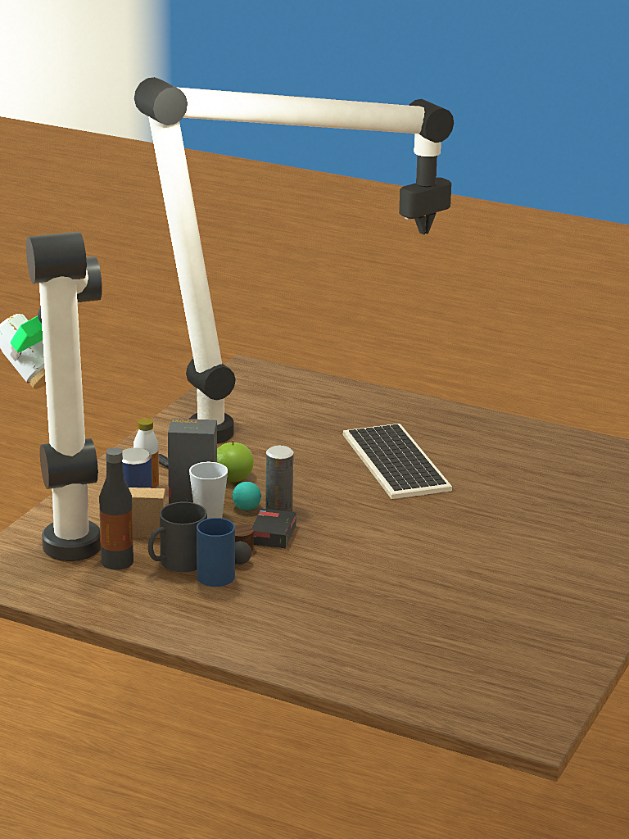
the box at (273,528) range from camera = 3.58m
point (487,237) minus the cup at (209,487) depth = 4.09m
the ball at (242,552) depth estimate = 3.49m
far object the can at (279,478) vs point (43,768) = Point (43,768)
distance from camera to point (210,392) = 3.91m
